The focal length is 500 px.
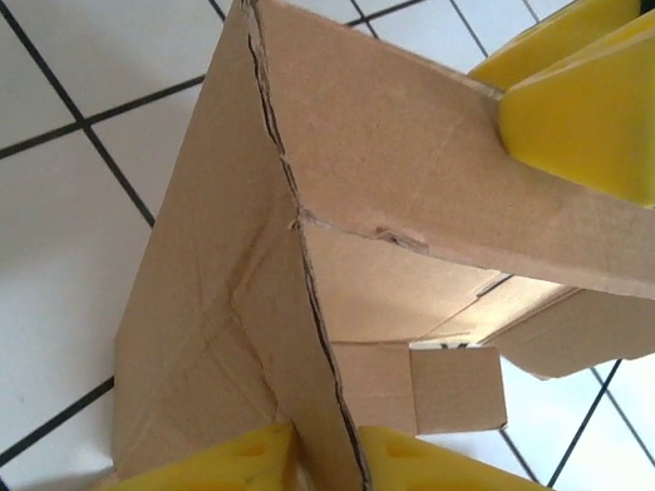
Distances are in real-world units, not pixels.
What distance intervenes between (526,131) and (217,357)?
8.6cm

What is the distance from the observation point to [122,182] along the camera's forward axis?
217mm

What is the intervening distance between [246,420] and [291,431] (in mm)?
28

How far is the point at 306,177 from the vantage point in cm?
8.2

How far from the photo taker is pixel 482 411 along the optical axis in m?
0.260

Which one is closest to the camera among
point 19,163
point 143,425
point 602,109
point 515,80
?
point 602,109

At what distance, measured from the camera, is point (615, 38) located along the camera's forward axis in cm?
10.7

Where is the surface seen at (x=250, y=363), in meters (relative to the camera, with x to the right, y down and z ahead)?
(-0.016, 0.024, 0.101)

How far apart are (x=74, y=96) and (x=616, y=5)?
0.702 feet

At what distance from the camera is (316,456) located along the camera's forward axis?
0.262 feet

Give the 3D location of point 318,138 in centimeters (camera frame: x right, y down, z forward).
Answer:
(-0.2, -1.8, 8.6)

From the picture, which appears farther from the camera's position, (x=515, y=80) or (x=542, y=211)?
(x=515, y=80)

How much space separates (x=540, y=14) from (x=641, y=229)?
1.287ft

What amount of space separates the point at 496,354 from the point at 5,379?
231 millimetres

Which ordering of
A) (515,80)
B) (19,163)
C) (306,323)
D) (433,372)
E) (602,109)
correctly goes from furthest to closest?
(433,372) > (19,163) > (515,80) > (602,109) > (306,323)

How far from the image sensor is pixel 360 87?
96 millimetres

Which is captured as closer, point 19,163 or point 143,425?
point 143,425

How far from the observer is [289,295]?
8.2 centimetres

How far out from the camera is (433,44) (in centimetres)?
36.3

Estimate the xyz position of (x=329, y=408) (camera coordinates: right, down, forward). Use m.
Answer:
(0.000, 0.025, 0.075)

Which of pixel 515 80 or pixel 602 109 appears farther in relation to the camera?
pixel 515 80

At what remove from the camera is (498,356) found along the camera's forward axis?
0.272 metres

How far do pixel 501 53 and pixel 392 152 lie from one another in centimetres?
10.2
